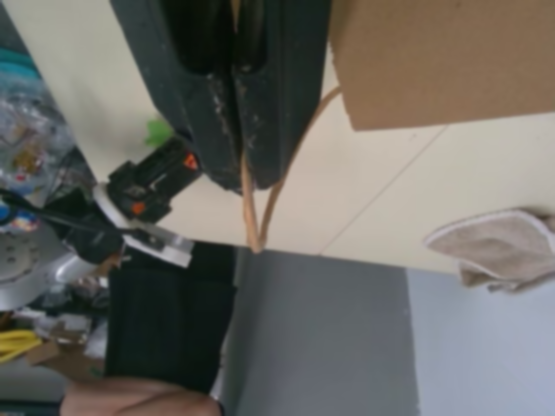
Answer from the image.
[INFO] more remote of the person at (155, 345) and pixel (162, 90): the person at (155, 345)
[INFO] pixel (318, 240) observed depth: 63.1 cm
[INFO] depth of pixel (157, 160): 31.9 cm
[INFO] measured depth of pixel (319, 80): 6.2 cm
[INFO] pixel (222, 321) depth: 90.8 cm
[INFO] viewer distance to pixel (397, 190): 45.5 cm
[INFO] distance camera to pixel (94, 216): 30.1 cm
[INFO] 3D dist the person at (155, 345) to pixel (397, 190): 72.4 cm
